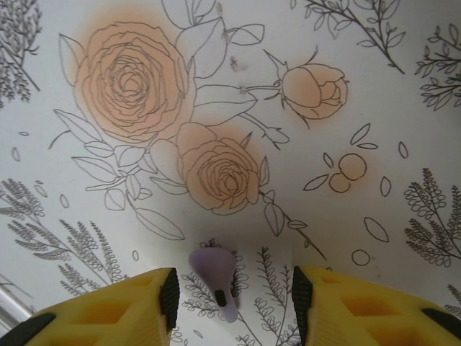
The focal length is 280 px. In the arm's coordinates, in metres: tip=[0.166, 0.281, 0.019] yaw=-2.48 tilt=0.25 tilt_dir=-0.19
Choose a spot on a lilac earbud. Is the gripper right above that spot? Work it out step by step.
Lilac earbud: pixel (213, 263)
Where the gripper would land: (239, 266)
Gap right in the image ≈ -0.008 m
Gap up in the image ≈ 0.003 m
Image right, in the arm's axes = (cos(yaw), sin(yaw)) = (cos(-2.48), sin(-2.48)) = (-0.789, -0.614)
Image up, in the arm's axes = (-sin(yaw), cos(yaw)) = (0.614, -0.789)
Move = gap right · image right + gap up · image up = -0.008 · (-0.789, -0.614) + 0.003 · (0.614, -0.789) = (0.008, 0.003) m
Goal = tip + move = (0.166, 0.281) + (0.008, 0.003) = (0.174, 0.284) m
Length of the move = √(0.008² + 0.003²) = 0.009 m
Lined up (within 0.02 m)? 0.009 < 0.02, so yes
